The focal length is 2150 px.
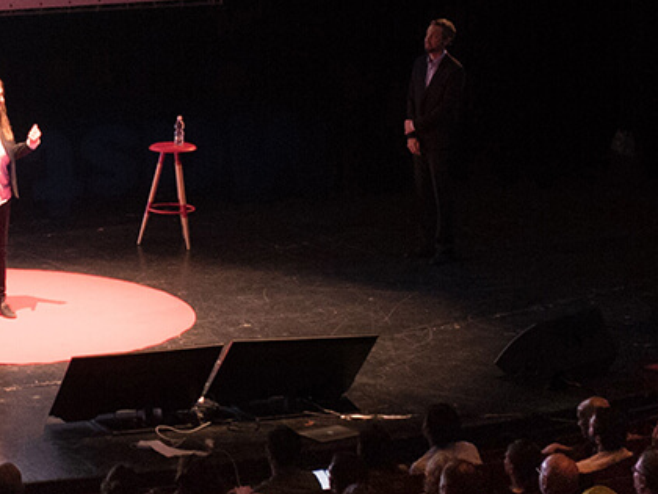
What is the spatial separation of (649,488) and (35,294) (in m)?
6.04

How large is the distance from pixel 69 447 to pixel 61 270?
13.9ft

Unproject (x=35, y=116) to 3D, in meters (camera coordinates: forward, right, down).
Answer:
(14.51, -1.97, -0.88)

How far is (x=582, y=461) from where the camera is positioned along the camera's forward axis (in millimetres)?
6852

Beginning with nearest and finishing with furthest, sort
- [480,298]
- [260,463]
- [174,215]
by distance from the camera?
1. [260,463]
2. [480,298]
3. [174,215]

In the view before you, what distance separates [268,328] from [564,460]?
4997mm

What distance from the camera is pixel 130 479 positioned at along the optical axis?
19.8 feet

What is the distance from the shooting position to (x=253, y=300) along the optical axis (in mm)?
11049

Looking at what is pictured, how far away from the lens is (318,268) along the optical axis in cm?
1204

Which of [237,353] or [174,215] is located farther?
[174,215]

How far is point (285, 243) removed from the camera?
42.4 ft

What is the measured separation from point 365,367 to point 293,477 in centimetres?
317

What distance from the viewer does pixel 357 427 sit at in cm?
819

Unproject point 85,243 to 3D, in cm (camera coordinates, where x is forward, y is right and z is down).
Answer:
(1287, -144, -2)

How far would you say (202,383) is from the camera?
8041 millimetres

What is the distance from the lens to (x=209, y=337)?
1007 cm

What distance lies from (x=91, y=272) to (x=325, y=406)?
3.61 metres

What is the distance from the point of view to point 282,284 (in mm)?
11533

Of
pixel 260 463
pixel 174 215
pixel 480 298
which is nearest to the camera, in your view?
pixel 260 463

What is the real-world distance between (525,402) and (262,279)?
3126 millimetres

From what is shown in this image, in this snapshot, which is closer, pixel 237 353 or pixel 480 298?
pixel 237 353

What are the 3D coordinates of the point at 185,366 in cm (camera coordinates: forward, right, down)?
(795, -52, 44)
